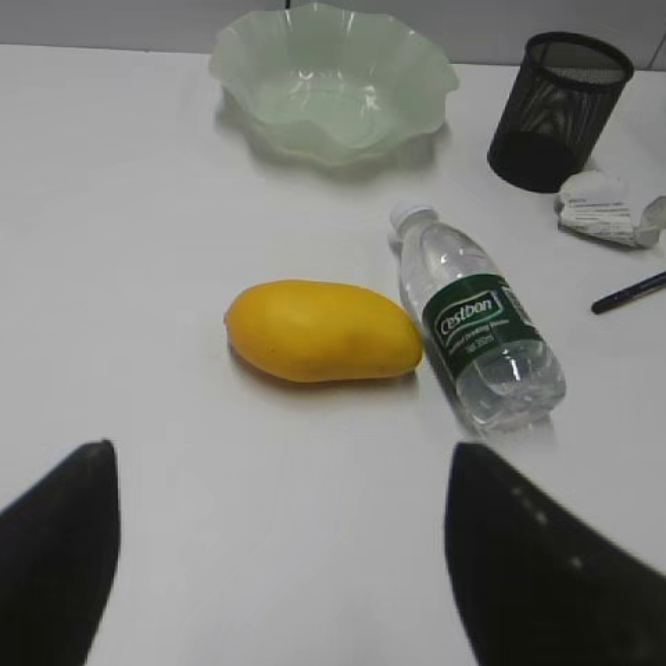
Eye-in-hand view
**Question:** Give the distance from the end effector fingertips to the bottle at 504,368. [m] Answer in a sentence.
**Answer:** The gap from the gripper tips to the bottle at 504,368 is around 0.304 m.

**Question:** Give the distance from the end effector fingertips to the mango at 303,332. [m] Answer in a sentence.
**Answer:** The gap from the gripper tips to the mango at 303,332 is around 0.276 m.

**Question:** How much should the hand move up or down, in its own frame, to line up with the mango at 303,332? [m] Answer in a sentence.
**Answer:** The up/down move of the end effector in its own frame that lines it up with the mango at 303,332 is 0.081 m down.

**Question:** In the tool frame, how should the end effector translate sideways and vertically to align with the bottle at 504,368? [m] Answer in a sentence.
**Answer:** The in-plane displacement from the gripper axis to the bottle at 504,368 amounts to 0.133 m right and 0.099 m down.

